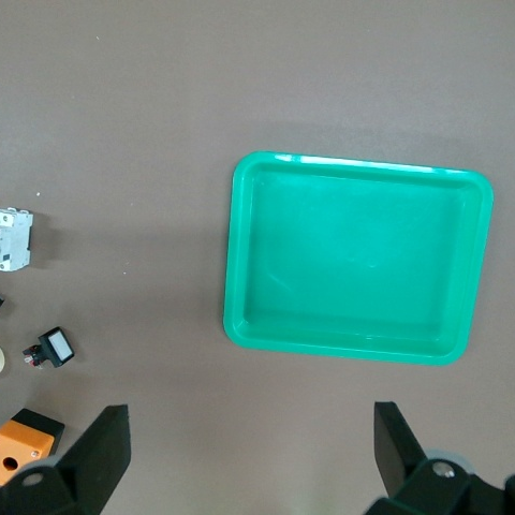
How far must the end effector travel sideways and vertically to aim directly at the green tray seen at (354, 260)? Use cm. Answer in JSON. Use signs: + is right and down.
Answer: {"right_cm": 11.8, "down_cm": -1.1}
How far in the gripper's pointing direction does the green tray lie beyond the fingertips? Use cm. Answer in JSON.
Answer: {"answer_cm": 41.0}
